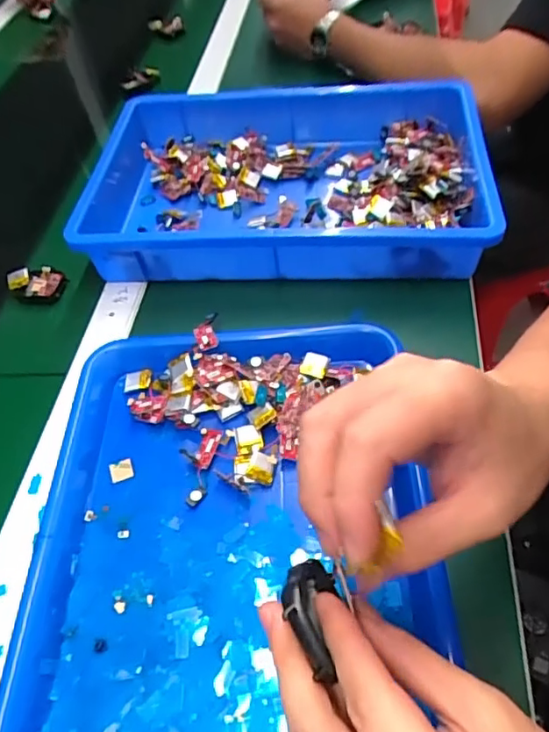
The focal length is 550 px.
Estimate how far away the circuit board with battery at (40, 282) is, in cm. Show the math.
Opposite edges: (6, 281), (68, 281)
Actual size: about 6.1 cm
Apparent size = 68 - 6 = 62 px
Distance from the camera = focal length * actual size / apparent size = 550 * 6.1 / 62 = 54.1 cm
